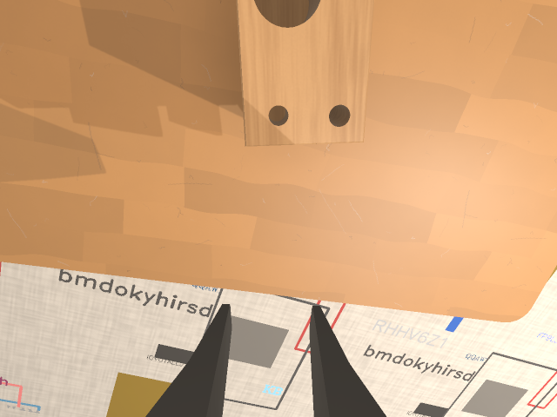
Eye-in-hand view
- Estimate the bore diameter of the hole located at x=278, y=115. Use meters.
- 0.007 metres
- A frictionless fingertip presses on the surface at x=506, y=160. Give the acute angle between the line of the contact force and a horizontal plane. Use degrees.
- 90 deg
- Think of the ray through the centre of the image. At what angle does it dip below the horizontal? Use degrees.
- 67 deg
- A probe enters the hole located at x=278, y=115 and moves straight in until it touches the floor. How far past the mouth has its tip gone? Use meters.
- 0.012 metres
